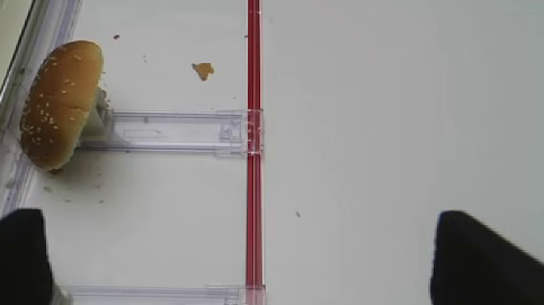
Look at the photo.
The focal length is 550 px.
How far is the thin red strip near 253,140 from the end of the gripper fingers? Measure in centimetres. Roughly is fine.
Approximately 29 cm.

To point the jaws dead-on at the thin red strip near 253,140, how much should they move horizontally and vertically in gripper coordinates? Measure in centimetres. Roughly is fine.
The sideways and vertical offset from the gripper's axis to the thin red strip near 253,140 is 1 cm right and 10 cm down.

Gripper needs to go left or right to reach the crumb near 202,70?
The crumb near 202,70? left.

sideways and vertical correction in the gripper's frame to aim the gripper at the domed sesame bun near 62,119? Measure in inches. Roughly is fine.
Move the gripper 4 in left and 2 in down.

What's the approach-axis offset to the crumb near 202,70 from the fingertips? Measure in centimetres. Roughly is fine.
About 33 cm, forward only.

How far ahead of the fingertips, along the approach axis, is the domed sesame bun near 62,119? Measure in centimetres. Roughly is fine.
20 cm or so.

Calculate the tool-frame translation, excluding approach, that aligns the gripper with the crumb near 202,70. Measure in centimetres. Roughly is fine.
Aligning the claw with the crumb near 202,70 in the gripper frame takes 3 cm left and 7 cm down.

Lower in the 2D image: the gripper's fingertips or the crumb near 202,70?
The gripper's fingertips are lower in the 2D image.

